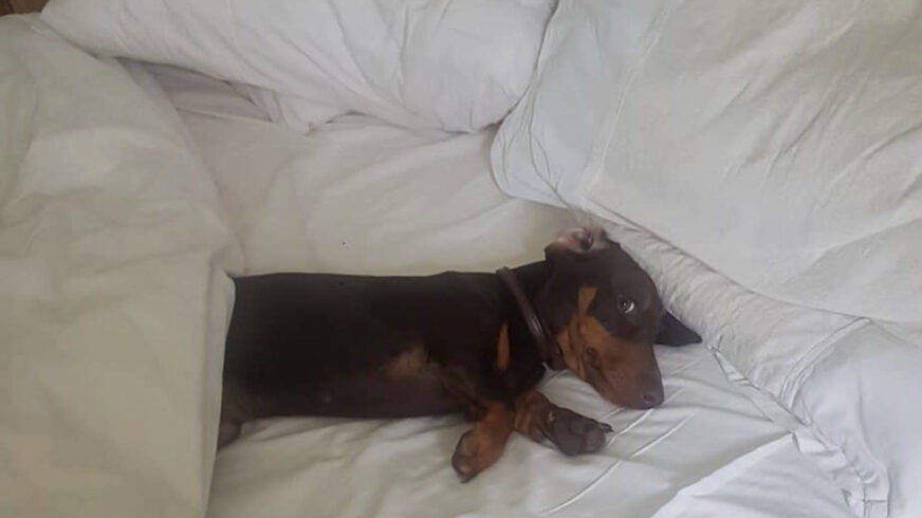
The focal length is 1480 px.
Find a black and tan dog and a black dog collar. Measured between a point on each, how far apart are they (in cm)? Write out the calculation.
Black and tan dog: pixel (452, 347), depth ≈ 141.7 cm
Black dog collar: pixel (532, 319), depth ≈ 144.1 cm
Difference across the image ≈ 8.1 cm
Depth difference = 144.1 − 141.7 = 2.4 cm
Total distance = √(difference across the image² + depth difference²) = √(8.1² + 2.4²) = 8.4 cm
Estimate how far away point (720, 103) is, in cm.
136.8
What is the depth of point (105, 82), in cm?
158.5
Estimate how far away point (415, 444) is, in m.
1.360
